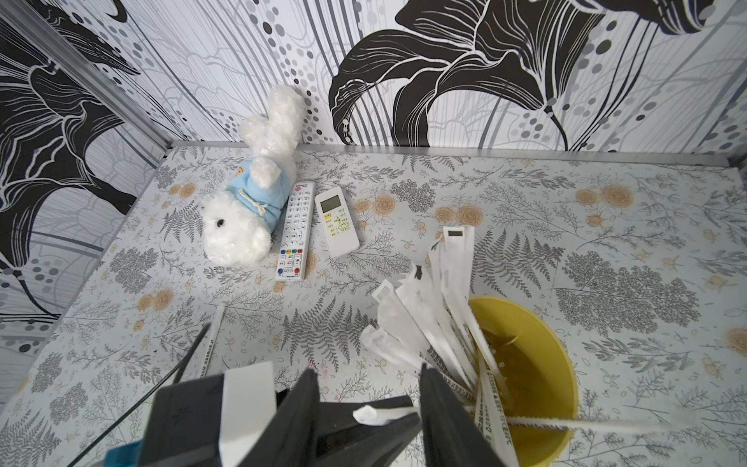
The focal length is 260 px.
(1) 2.4 inches forward along the gripper axis — would that still leave it short of the yellow cup?
Solution: yes
(2) how far left-right is the yellow cup relative to the hand
Solution: right: 6 inches
(3) How far away along the pointing direction is the white plush toy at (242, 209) from the gripper fingertips?
Solution: about 13 inches
